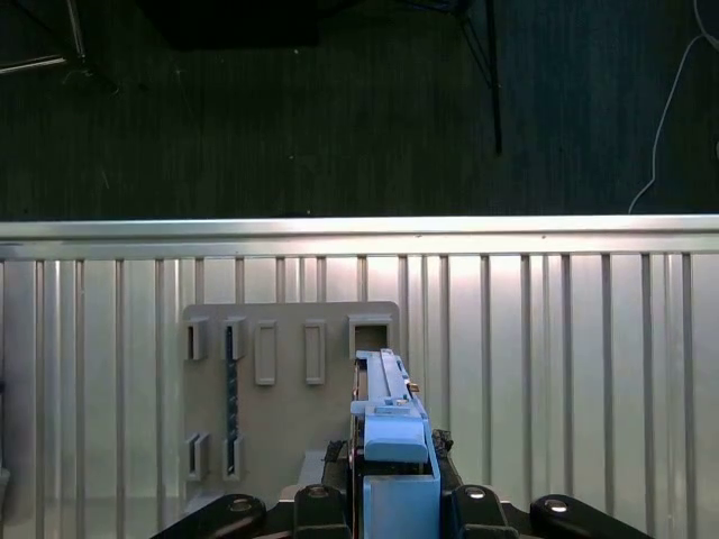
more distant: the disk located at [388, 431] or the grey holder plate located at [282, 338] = grey holder plate
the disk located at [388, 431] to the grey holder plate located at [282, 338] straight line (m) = 0.3
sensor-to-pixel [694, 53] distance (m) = 1.3
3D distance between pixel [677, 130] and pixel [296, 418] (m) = 1.4
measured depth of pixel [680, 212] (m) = 1.3
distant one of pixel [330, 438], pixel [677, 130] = pixel [677, 130]
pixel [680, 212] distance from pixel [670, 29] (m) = 0.5
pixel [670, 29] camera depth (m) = 1.3
